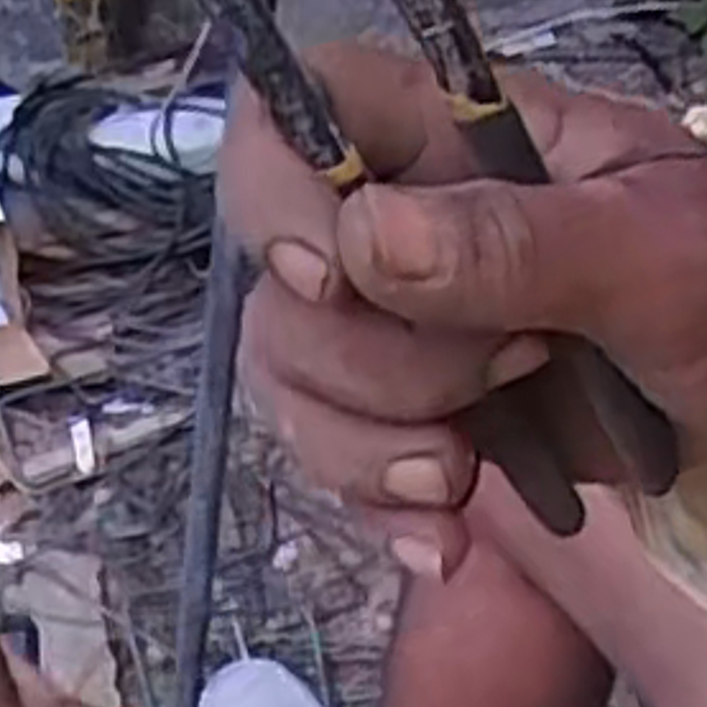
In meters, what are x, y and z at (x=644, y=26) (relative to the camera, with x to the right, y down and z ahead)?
(0.349, -0.392, 1.811)

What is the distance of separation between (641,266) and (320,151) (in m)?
0.058

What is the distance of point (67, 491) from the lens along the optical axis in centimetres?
122.4

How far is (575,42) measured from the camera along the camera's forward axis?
5.935 feet

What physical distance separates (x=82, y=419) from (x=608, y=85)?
788mm

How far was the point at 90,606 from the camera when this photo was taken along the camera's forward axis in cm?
105.3

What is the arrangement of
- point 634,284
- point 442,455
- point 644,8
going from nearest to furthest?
1. point 634,284
2. point 442,455
3. point 644,8

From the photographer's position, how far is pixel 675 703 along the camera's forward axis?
0.563 m

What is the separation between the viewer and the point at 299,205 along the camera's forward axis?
254 mm

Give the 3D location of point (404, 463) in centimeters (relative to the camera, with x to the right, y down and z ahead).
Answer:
(0.9, 2.0, 28.4)

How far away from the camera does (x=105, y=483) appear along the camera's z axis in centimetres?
123.0

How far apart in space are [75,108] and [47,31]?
123 mm

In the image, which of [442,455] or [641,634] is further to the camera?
[641,634]

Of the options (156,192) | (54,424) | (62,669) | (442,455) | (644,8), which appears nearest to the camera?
(442,455)

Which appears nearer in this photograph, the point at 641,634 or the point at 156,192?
the point at 641,634

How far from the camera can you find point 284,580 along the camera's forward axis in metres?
1.076

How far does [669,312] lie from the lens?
0.843 ft

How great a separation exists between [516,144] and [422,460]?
0.207ft

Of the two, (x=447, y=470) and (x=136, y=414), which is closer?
(x=447, y=470)

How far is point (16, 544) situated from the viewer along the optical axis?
1.145 m

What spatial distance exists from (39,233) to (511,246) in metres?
1.232

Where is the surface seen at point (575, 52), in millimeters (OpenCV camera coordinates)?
(263, -357, 1792)

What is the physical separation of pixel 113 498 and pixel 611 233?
1.005 m
